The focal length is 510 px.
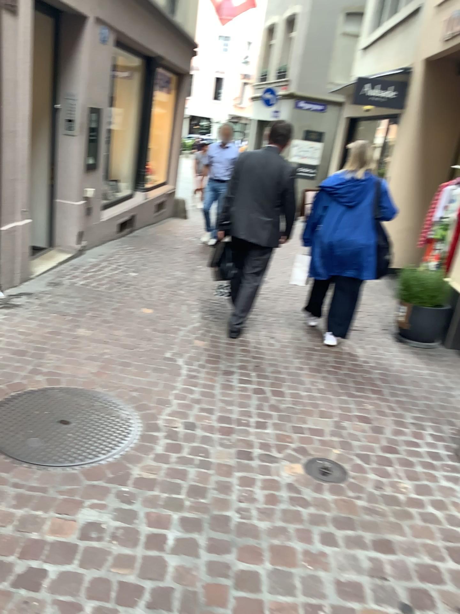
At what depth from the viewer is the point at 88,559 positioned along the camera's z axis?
1671mm

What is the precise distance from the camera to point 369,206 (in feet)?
12.4

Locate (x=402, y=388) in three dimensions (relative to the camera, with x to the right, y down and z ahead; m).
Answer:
(1.19, 0.60, 3.47)

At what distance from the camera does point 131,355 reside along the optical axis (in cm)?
336

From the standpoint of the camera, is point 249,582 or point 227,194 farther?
point 227,194

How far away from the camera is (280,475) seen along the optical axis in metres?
2.31

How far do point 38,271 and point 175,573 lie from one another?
150 inches

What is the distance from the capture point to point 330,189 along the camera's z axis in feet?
12.8

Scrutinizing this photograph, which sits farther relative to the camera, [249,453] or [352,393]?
[352,393]

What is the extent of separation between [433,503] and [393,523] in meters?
0.28

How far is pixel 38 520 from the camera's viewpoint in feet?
5.91

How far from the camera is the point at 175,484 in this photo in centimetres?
213

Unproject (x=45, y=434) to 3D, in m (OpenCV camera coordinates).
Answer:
(-0.84, 0.61, 2.32)

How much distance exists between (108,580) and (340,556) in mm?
820

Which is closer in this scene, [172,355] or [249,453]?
[249,453]

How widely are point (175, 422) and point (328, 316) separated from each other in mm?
1981

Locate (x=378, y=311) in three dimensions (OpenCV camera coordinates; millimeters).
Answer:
(1430, 110, 4855)

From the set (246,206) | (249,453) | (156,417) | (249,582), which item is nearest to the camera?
(249,582)

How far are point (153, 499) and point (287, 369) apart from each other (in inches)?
67.4

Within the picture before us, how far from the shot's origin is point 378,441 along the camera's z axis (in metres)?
2.71

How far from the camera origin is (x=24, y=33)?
368cm

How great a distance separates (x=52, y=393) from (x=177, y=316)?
1.72 meters

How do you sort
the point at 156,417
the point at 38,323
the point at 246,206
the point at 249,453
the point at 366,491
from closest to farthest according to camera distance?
the point at 366,491
the point at 249,453
the point at 156,417
the point at 38,323
the point at 246,206
